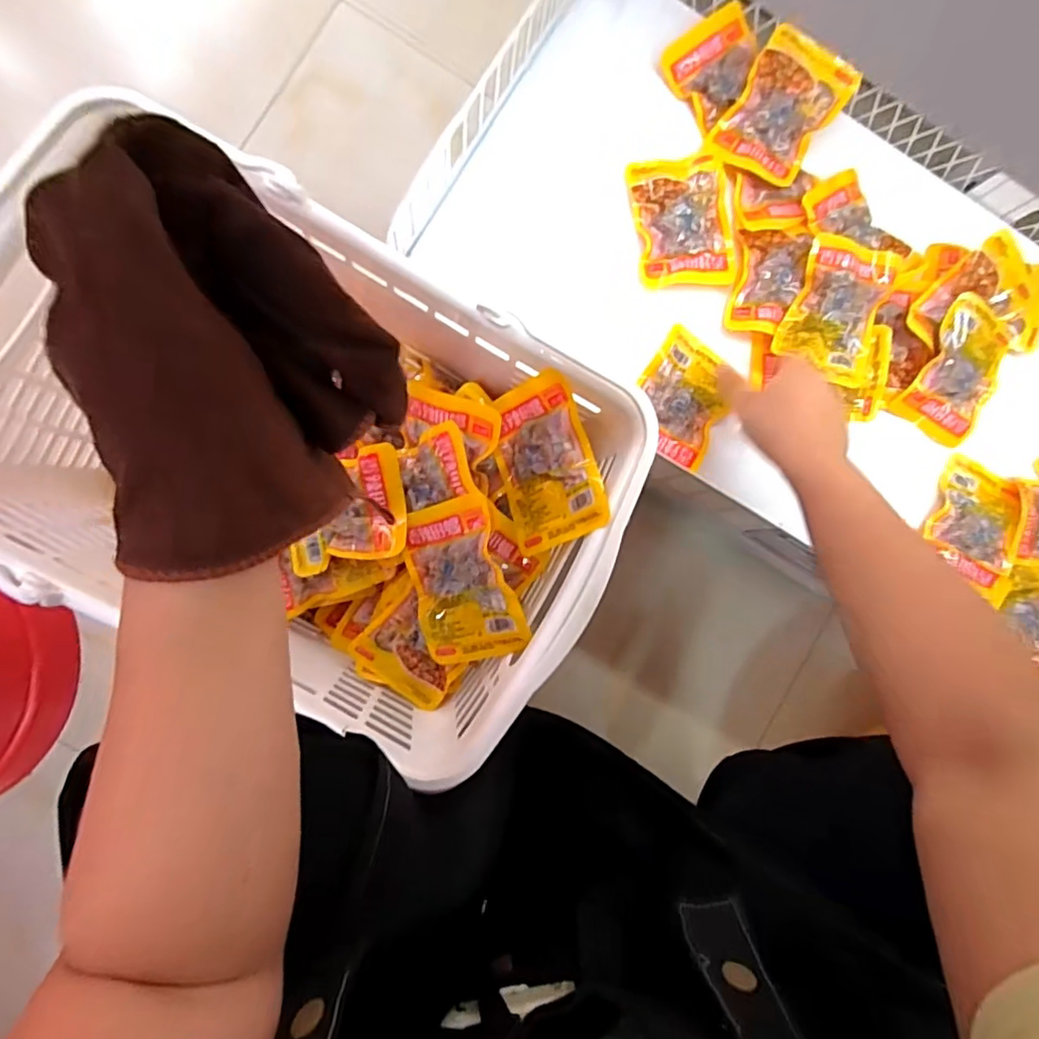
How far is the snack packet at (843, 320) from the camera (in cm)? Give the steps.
Endpoints: (884, 252), (838, 386)
Actual span ≈ 12.4 cm
Span in the image = sqrt((884 - 838)^2 + (386 - 252)^2) = 142 px
Focal length ≈ 590 px
Distance from the camera = focal length * actual span / span in the image = 590 * 12.4 / 142 = 51.5 cm
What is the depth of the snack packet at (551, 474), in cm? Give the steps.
Endpoints: (512, 388), (569, 542)
Actual span ≈ 12.2 cm
Span in the image = sqrt((569 - 512)^2 + (542 - 388)^2) = 164 px
Distance from the camera = focal length * actual span / span in the image = 590 * 12.2 / 164 = 43.9 cm
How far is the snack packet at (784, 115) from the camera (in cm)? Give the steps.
Endpoints: (824, 48), (737, 169)
Actual span ≈ 13.2 cm
Span in the image = sqrt((824 - 737)^2 + (169 - 48)^2) = 149 px
Distance from the camera = focal length * actual span / span in the image = 590 * 13.2 / 149 = 52.3 cm
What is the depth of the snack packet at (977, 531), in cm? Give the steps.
Endpoints: (1007, 480), (958, 571)
Actual span ≈ 9.5 cm
Span in the image = sqrt((1007 - 958)^2 + (571 - 480)^2) = 103 px
Distance from the camera = focal length * actual span / span in the image = 590 * 9.5 / 103 = 54.4 cm
